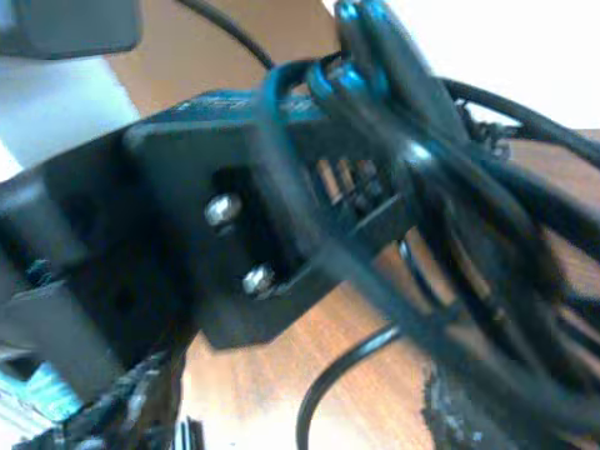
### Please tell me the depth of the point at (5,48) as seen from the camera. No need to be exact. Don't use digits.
eighty-eight millimetres

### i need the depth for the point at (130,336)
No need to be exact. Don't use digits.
ninety-two millimetres

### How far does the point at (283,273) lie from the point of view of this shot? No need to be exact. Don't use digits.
one hundred eleven millimetres

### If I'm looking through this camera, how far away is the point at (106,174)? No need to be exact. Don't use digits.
eighty-seven millimetres

